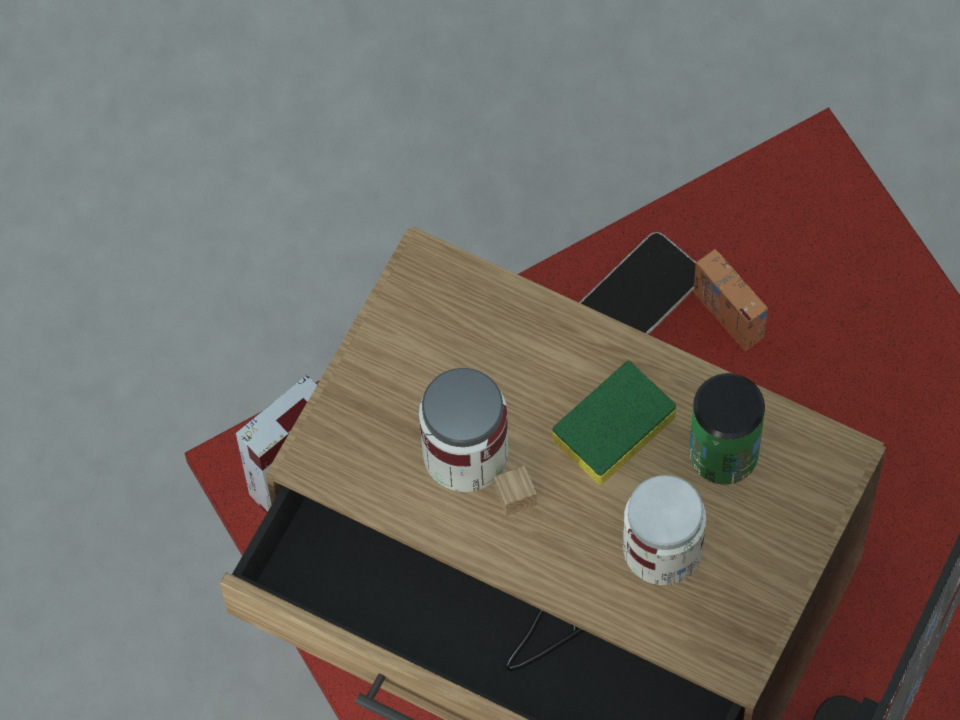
In terms of distance to the camera, between pixel (53, 99) and the sponge located at (614, 422) the larger belongs to pixel (53, 99).
Measured from the camera, the can located at (726, 428) is 331 cm away.
The estimated distance from the can located at (726, 428) to the jar located at (464, 430) is 24 cm.
Of pixel (350, 305) and pixel (787, 676), the lower depth value goes to pixel (787, 676).
